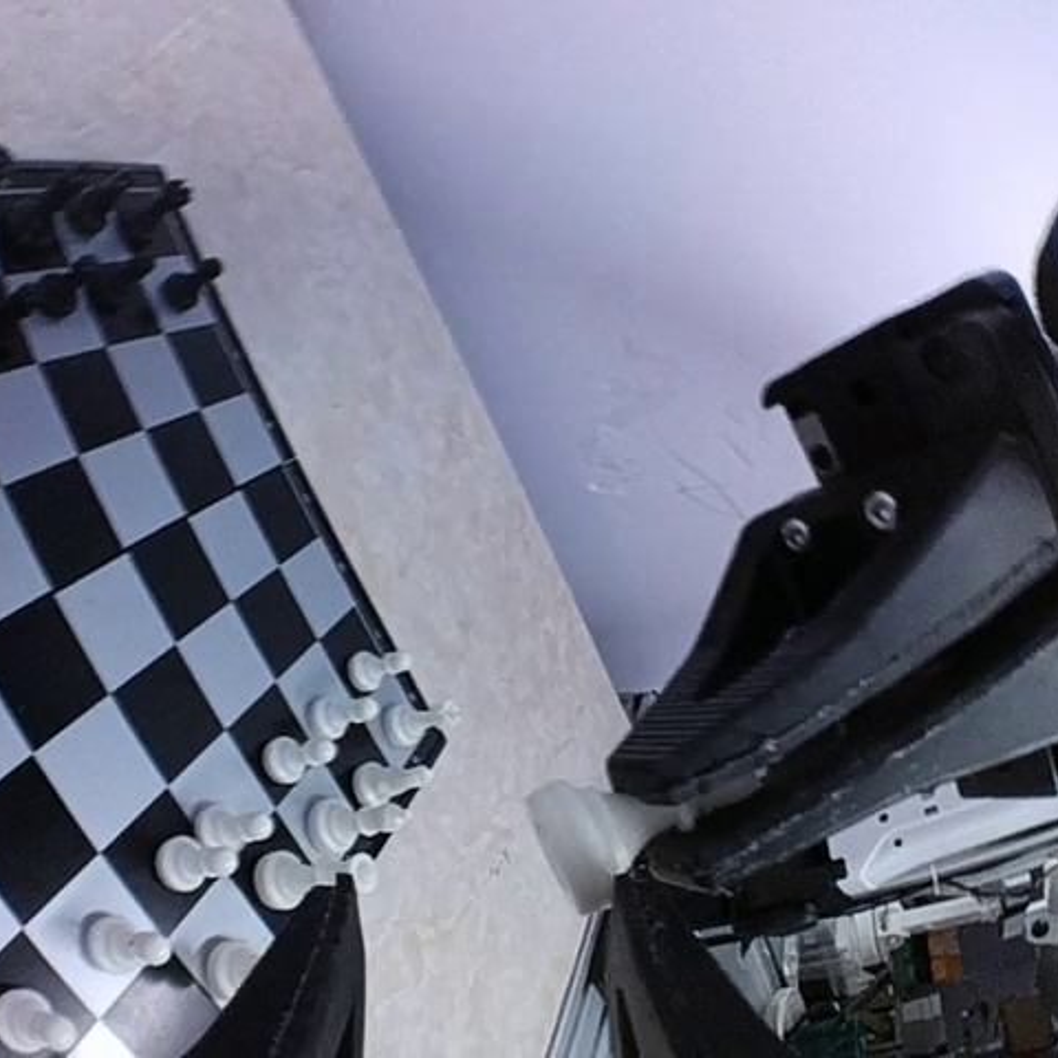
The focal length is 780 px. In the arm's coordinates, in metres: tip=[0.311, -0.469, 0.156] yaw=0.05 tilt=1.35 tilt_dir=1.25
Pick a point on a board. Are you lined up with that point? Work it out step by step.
Board: pixel (60, 583)
Where the gripper would land if it went straight down: (22, 934)
Error right in the image ≈ -0.016 m (measured parallel to the ground, though from here the point appears right of the landing spot)
Error up in the image ≈ 0.093 m
Image right, in the arm's axes = (cos(yaw), sin(yaw)) = (cos(0.05), sin(0.05)) = (0.999, 0.050)
Image up, in the arm's axes = (-sin(yaw), cos(yaw)) = (-0.050, 0.999)
Move = error right · image right + error up · image up = -0.016 · (0.999, 0.050) + 0.093 · (-0.050, 0.999) = (-0.021, 0.092) m
Goal = tip + move = (0.311, -0.469) + (-0.021, 0.092) = (0.290, -0.377) m
Length of the move = √((-0.021)² + 0.092²) = 0.094 m
Lined up (within 0.02 m)? 0.094 ≥ 0.02, so no
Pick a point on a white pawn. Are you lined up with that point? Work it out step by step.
White pawn: pixel (25, 1023)
Where the gripper would land if it went straight down: (22, 934)
Error right in the image ≈ 0.000 m
Error up in the image ≈ -0.022 m
Image right, in the arm's axes = (cos(yaw), sin(yaw)) = (cos(0.05), sin(0.05)) = (0.999, 0.050)
Image up, in the arm's axes = (-sin(yaw), cos(yaw)) = (-0.050, 0.999)
Move = error right · image right + error up · image up = 0.000 · (0.999, 0.050) + (-0.022) · (-0.050, 0.999) = (0.001, -0.022) m
Goal = tip + move = (0.311, -0.469) + (0.001, -0.022) = (0.312, -0.491) m
Length of the move = √(0.001² + (-0.022)²) = 0.022 m
Lined up (within 0.02 m)? 0.022 ≥ 0.02, so no
